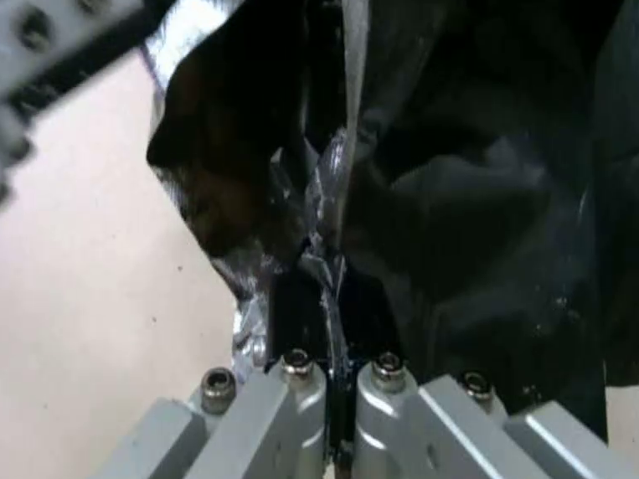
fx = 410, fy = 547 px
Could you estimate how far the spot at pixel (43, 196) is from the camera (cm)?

39.0 cm

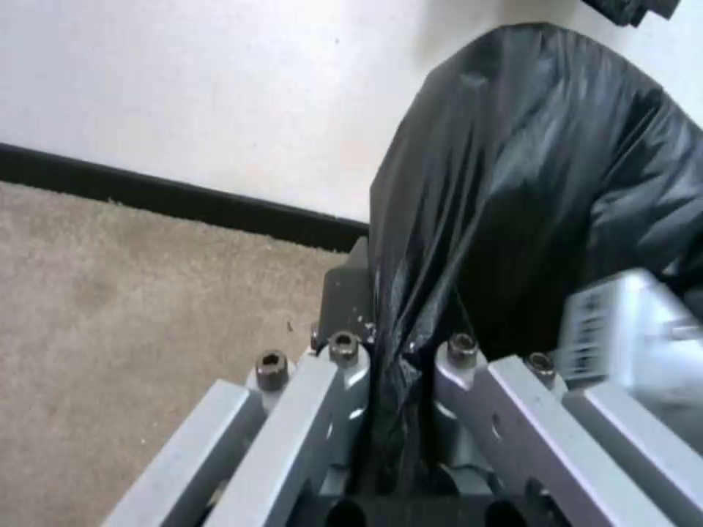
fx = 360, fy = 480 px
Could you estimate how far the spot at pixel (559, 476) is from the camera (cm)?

6.2 cm

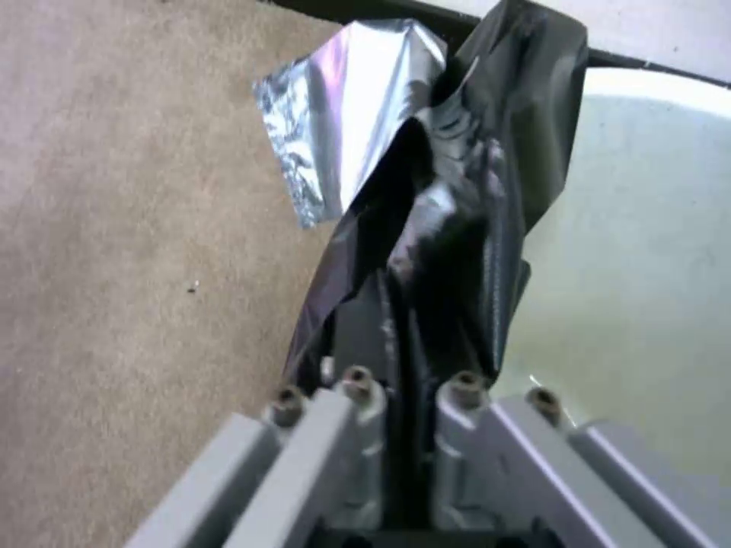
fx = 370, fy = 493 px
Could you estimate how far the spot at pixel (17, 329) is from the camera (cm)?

53.3 cm

